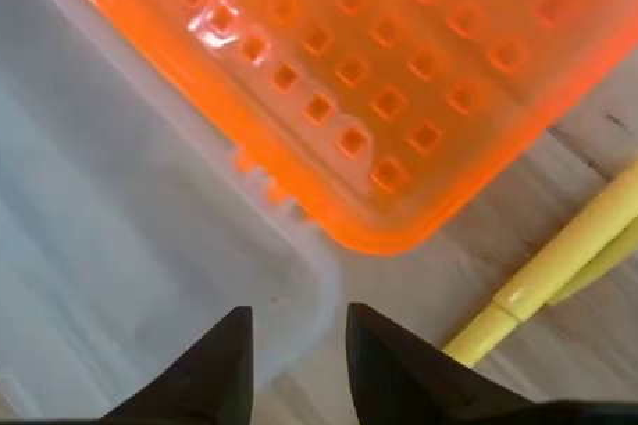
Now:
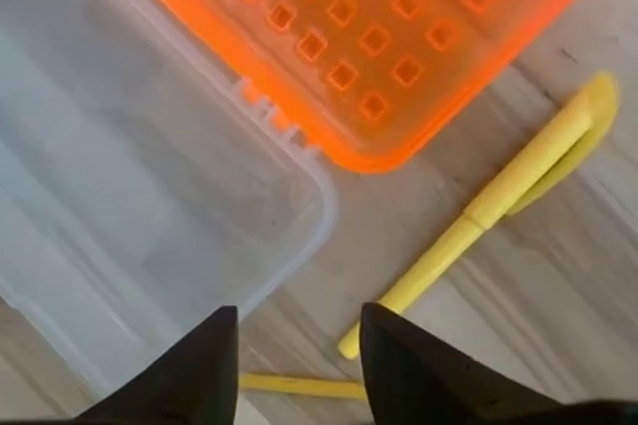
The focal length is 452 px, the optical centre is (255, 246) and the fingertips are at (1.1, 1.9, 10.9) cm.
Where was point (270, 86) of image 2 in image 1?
[267, 154]
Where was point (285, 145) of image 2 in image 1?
[278, 220]
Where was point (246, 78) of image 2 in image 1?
[240, 145]
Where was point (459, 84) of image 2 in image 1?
[486, 152]
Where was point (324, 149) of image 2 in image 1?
[326, 225]
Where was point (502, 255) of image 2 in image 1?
[541, 349]
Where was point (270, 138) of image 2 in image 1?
[260, 212]
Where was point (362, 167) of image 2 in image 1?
[372, 245]
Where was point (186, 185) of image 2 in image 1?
[181, 257]
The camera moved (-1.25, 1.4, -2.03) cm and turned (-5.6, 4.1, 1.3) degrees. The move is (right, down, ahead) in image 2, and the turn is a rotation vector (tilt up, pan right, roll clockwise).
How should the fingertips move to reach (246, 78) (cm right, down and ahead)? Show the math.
Same point in image 1: (240, 145)
Lens distortion: small
Corrected for the turn = (240, 145) rotated by (5.6, -4.1, -1.3) degrees = (204, 98)
Disparity in x = 204 - 246 = -42 px
Pixels from centre = 204 - 255 = -51 px
Depth = (focal length · move right - pixels from centre · move ahead) / disparity = (452 · (-1.25) - (-51) · (-2.03)) / (-42) = (-565 - 103.53) / (-42) = -668.53 / (-42) = 15.9 cm
Right of the camera = (x - centre x) · depth / focal length = (246 - 255) · 15.9 / 452 = -0.3 cm
Down from the camera = (y - centre y) · depth / focal length = (78 - 246) · 15.9 / 452 = -5.9 cm
From the fingertips = (right, down, depth) - fingertips = (-0.3, -5.9, 15.9) - (1.1, 1.9, 10.9) = (-1.4, -7.8, 5.0) cm
Is that point where the fingertips would close? no
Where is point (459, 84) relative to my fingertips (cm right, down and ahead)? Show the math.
Same point in image 1: (486, 152)
Lens distortion: small
Corrected for the turn = (486, 152) rotated by (5.6, -4.1, -1.3) degrees = (449, 104)
Disparity in y = 104 - 84 = 20 px
Pixels from centre = 104 - 246 = -142 px
Depth = (focal length · move down - pixels from centre · move ahead) / disparity = (452 · 1.4 - (-142) · (-2.03)) / 20 = (632.8 - 288.26) / 20 = 344.54 / 20 = 17.2 cm
Right of the camera = (x - centre x) · depth / focal length = (459 - 255) · 17.2 / 452 = 7.8 cm
Down from the camera = (y - centre y) · depth / focal length = (84 - 246) · 17.2 / 452 = -6.2 cm
From the fingertips = (right, down, depth) - fingertips = (7.8, -6.2, 17.2) - (1.1, 1.9, 10.9) = (6.7, -8.1, 6.3) cm
Is that point where the fingertips would close? no
